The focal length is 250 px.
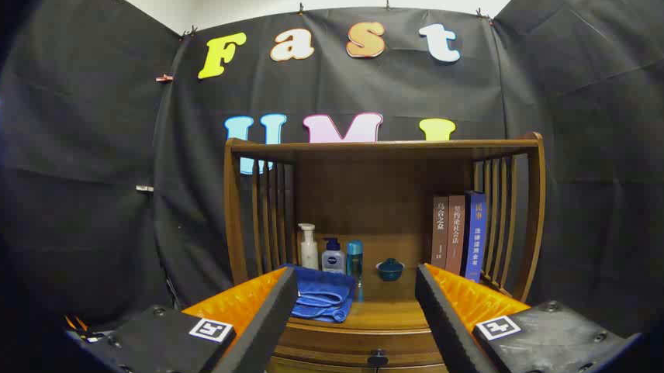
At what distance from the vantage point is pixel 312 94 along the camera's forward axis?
3.569 ft

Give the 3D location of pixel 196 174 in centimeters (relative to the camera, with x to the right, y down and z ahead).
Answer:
(-67.1, -5.4, 112.9)

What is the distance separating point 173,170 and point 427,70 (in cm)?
139.9

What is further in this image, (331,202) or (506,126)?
(506,126)

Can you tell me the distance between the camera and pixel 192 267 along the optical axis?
3.825 feet

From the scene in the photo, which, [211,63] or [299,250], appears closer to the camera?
[299,250]

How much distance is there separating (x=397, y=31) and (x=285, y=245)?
1240 millimetres

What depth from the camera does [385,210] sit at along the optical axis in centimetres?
73.1

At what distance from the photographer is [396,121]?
1026 millimetres

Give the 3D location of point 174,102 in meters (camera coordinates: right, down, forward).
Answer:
(-0.900, -0.503, 1.155)

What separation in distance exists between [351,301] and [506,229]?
15.08 inches

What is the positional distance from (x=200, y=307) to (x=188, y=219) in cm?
126.8

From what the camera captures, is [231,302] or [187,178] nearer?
[231,302]

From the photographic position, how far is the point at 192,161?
3.703ft

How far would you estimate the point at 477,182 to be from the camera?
2.155 ft

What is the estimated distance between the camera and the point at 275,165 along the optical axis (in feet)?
2.10

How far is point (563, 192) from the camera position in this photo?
694 millimetres
